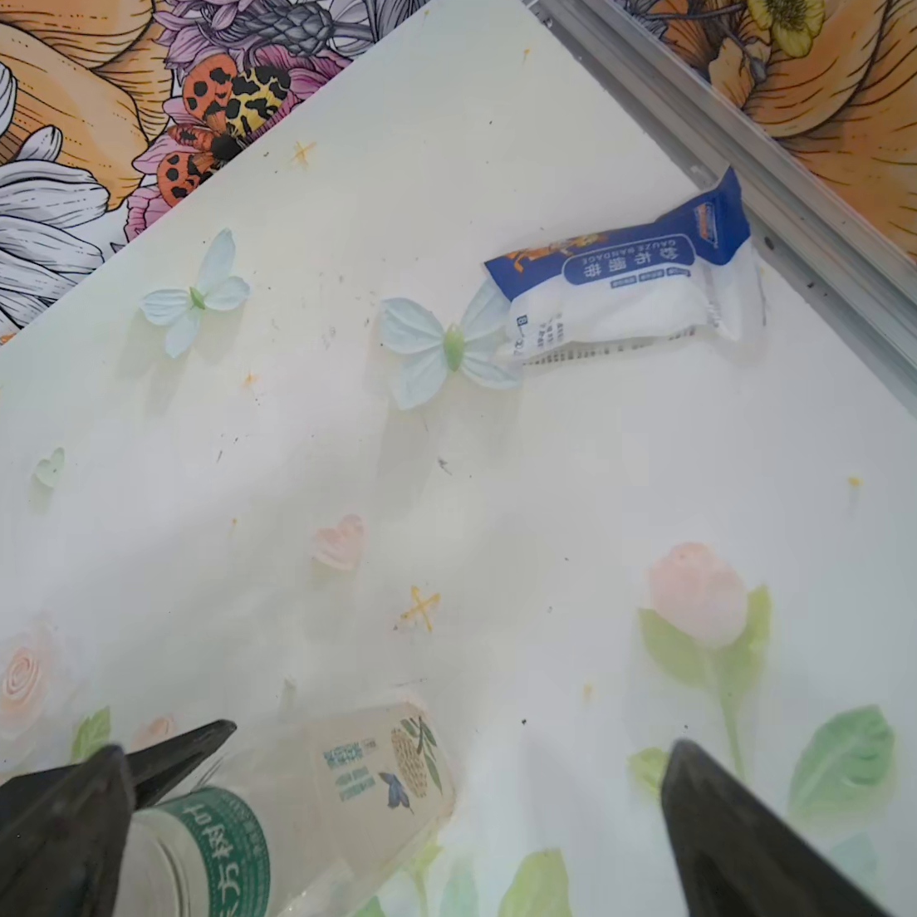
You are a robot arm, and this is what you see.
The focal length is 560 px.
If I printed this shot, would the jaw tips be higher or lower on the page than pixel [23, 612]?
The jaw tips are lower in the shot.
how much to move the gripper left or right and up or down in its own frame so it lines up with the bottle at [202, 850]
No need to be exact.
The gripper should go 0.05 meters to the left and 0.07 meters down.
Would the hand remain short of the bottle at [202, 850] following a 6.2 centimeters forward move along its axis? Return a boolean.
False
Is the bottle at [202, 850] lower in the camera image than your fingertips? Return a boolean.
True.
